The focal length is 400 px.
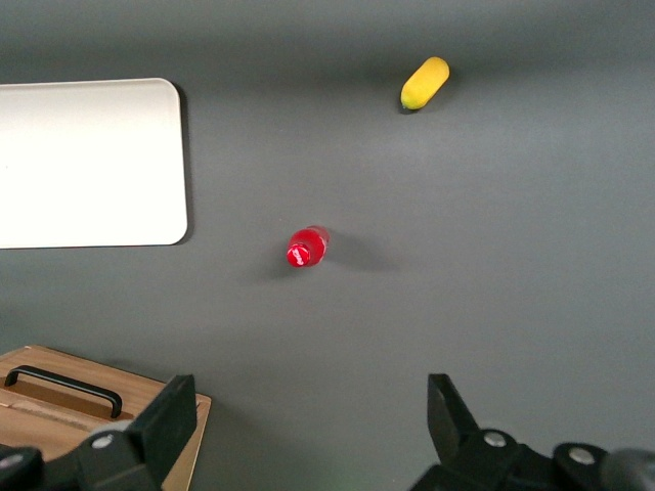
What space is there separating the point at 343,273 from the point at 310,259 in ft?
0.601

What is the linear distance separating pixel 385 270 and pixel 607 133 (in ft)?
1.349

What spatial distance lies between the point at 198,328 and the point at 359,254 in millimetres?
305

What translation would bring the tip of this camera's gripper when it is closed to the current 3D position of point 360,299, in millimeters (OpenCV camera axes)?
(57, 35, 503)

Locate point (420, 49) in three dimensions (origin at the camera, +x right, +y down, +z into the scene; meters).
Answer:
(0.137, -0.308, 0.614)

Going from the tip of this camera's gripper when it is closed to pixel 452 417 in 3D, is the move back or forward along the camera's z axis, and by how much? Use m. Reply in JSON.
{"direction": "back", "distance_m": 0.050}

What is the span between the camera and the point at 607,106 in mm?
612

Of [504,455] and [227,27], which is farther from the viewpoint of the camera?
[227,27]

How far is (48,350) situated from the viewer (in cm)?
67.9

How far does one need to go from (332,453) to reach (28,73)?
0.819m

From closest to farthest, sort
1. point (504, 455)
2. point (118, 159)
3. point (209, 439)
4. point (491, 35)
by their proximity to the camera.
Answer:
point (504, 455) < point (491, 35) < point (118, 159) < point (209, 439)

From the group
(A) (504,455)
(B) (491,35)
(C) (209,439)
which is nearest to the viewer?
(A) (504,455)

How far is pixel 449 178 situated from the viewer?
2.073 feet

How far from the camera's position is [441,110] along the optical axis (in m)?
0.622

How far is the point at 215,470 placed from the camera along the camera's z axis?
0.701 meters

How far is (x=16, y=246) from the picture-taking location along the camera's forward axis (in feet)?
2.205

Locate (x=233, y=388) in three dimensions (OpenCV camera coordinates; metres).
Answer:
(-0.171, 0.248, 0.683)

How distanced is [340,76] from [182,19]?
10.50 inches

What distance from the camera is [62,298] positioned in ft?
2.227

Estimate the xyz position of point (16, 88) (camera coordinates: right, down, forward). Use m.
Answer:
(-0.519, -0.260, 0.644)

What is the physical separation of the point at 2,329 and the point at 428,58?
0.858 metres

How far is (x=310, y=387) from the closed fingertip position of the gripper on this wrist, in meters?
0.556

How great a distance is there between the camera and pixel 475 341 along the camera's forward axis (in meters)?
0.658

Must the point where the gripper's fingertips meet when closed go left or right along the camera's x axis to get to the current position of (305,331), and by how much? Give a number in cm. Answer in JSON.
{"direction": "left", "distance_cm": 3.6}

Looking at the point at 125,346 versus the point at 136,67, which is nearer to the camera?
the point at 136,67

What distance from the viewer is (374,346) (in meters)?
0.665

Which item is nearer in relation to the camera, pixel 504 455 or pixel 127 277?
pixel 504 455
